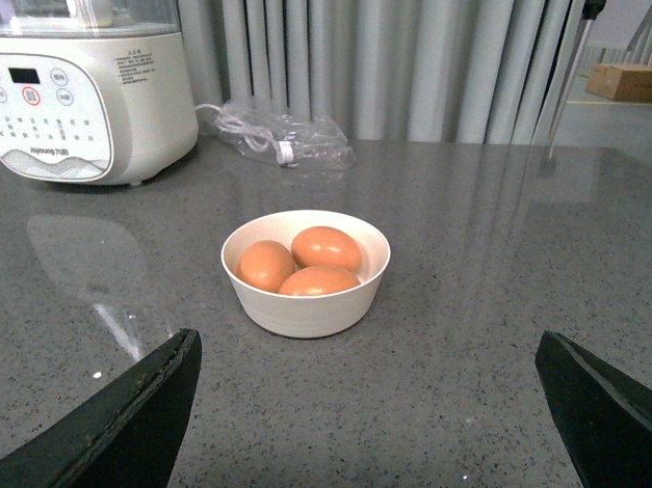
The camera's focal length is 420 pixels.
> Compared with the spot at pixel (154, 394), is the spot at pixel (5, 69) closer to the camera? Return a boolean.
False
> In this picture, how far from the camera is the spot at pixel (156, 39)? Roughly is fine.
47 cm
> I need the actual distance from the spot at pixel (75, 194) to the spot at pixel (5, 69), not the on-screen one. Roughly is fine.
14 cm
